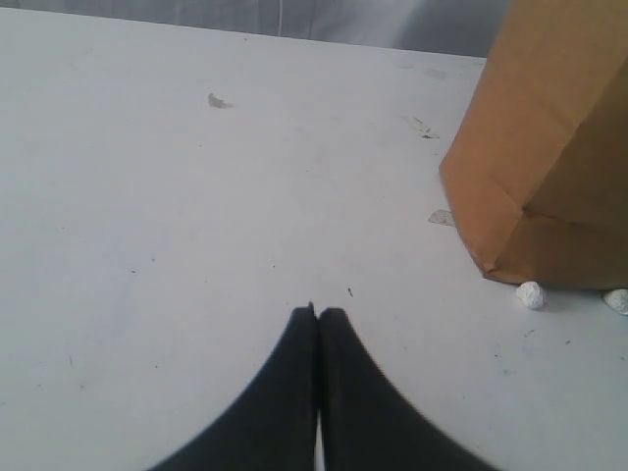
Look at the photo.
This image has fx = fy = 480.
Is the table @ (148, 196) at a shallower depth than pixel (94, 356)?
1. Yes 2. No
2
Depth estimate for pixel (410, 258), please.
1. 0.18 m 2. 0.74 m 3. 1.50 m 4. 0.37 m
4
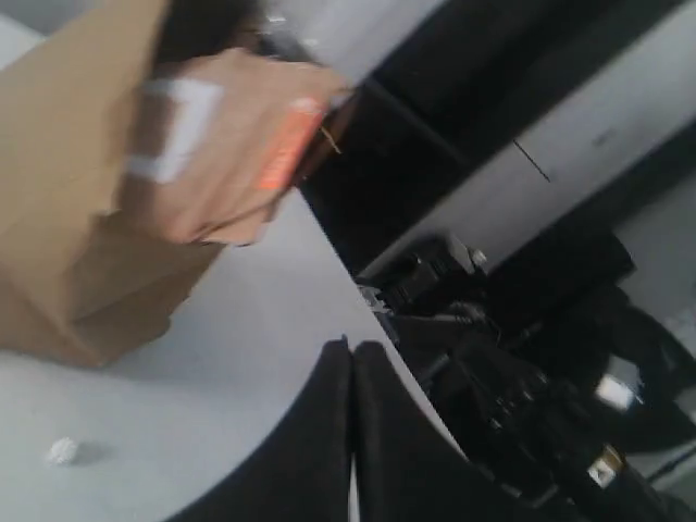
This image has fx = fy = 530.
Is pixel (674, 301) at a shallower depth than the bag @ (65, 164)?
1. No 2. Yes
1
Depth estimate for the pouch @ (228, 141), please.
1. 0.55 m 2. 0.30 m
2
